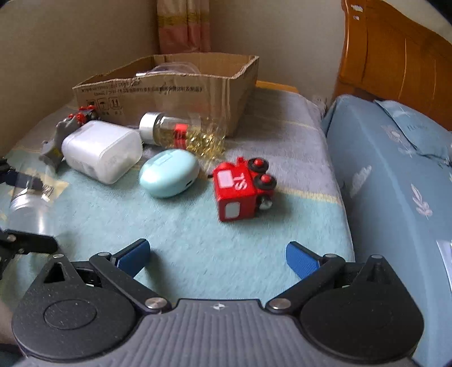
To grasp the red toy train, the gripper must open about 5.0 cm.
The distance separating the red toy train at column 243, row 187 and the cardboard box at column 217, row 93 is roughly 11.8 cm.
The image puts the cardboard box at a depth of 21.0 cm.
